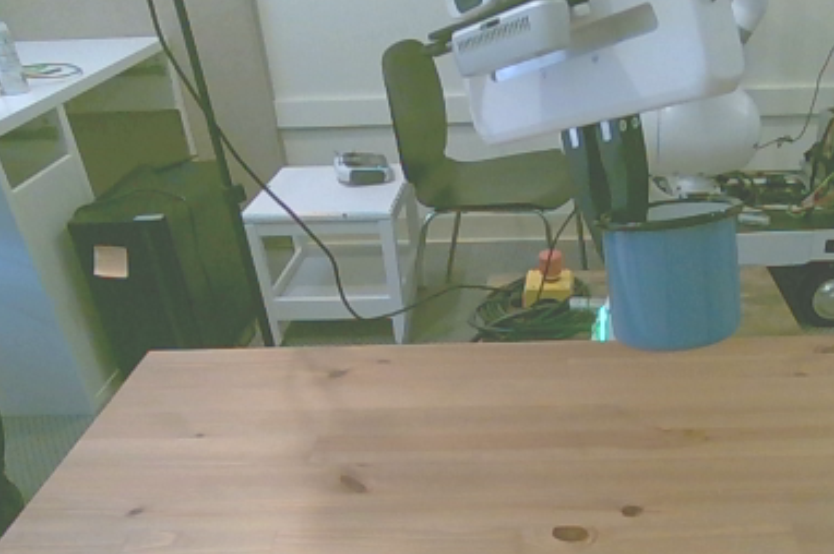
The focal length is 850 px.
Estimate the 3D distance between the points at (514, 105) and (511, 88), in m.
0.011
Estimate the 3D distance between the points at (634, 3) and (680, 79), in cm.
5.2
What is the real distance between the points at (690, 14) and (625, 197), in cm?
12.1
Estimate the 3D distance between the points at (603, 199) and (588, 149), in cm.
3.2
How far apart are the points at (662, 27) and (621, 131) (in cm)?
7.1
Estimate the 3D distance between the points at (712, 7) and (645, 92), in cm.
5.6
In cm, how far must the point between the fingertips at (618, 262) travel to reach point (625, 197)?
4.4
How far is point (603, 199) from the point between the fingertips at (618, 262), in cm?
4.4
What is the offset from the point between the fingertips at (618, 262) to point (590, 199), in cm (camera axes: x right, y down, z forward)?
-2.0, -3.8, -1.5
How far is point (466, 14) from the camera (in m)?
0.547
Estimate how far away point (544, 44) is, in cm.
52.5
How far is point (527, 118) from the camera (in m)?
0.554
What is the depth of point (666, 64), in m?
0.462
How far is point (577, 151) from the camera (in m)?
0.540
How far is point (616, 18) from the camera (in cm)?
47.9
